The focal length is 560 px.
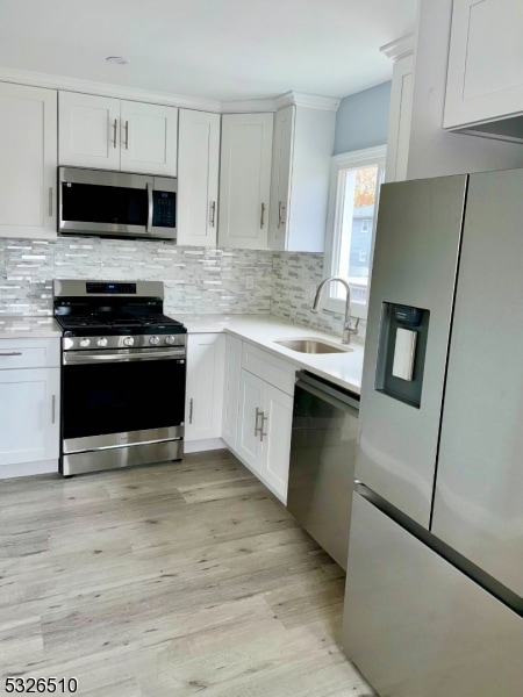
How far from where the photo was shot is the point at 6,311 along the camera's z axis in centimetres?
360

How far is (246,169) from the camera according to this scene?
12.1 ft

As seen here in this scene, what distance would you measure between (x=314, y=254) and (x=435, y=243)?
7.58 feet

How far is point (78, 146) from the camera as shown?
3.38 metres

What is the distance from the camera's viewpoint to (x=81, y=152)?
339 centimetres

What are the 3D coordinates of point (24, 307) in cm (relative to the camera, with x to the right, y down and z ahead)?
(-155, -27, 364)

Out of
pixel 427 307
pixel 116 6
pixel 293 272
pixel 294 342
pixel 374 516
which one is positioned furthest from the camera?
pixel 293 272

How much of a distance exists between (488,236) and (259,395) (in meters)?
2.01

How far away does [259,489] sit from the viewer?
333 centimetres

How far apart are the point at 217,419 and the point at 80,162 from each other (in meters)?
1.85

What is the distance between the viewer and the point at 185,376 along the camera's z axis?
3.58 meters

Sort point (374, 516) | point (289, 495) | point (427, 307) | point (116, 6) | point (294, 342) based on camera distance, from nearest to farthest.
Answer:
point (427, 307)
point (374, 516)
point (116, 6)
point (289, 495)
point (294, 342)

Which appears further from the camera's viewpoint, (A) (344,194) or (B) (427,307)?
(A) (344,194)

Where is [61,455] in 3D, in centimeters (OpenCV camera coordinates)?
(-120, 64, 331)

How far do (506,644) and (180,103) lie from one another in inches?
134

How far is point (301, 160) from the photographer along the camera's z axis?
11.3 ft

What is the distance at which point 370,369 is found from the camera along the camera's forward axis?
175 centimetres

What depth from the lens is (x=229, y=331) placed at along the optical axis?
11.7 feet

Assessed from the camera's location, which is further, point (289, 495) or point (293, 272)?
point (293, 272)

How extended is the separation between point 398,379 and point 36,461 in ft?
8.15

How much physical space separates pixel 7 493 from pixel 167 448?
3.15 ft

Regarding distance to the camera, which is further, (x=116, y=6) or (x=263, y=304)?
(x=263, y=304)

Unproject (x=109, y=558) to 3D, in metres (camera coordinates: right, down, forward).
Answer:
(-0.70, 0.96, 2.55)
